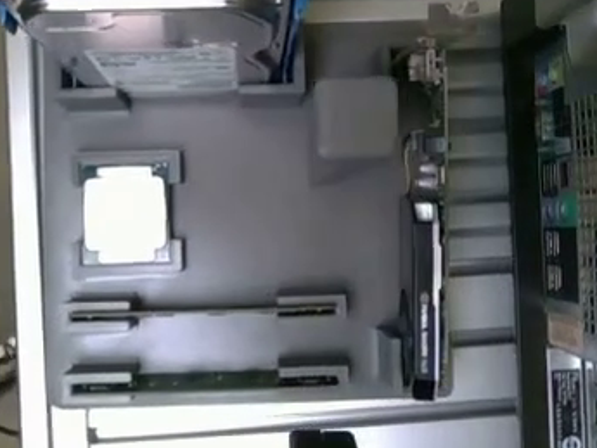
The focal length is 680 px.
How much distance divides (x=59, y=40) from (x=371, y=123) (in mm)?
124

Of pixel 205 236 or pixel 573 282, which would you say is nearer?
pixel 573 282

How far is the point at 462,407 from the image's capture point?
386 millimetres

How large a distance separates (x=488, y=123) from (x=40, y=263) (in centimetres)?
26.2

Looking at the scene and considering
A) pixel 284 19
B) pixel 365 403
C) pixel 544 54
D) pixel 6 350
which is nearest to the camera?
pixel 284 19

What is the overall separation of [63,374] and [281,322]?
0.115 meters

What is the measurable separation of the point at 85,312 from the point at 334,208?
14.2 centimetres

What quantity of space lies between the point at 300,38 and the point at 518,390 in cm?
22.2

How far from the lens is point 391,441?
0.384 metres

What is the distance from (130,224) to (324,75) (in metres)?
0.133

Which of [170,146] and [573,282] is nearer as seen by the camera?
[573,282]

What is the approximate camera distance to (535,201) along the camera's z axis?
37.1 cm

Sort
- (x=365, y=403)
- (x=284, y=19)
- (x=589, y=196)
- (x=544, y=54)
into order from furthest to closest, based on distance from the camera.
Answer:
1. (x=365, y=403)
2. (x=544, y=54)
3. (x=589, y=196)
4. (x=284, y=19)

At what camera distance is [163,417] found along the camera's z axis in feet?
1.234

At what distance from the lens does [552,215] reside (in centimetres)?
35.9

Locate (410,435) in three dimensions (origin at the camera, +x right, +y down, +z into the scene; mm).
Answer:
(62, 117, 384)

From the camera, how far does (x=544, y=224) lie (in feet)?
1.208

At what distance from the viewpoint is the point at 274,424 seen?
38.0cm

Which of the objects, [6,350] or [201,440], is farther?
[6,350]

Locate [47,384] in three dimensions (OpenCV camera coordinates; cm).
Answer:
(-13.5, 8.7, 36.4)

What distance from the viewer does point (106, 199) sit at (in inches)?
13.87

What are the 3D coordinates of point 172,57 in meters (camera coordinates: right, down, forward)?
(-0.054, -0.071, 0.287)

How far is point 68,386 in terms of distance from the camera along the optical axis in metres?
0.341
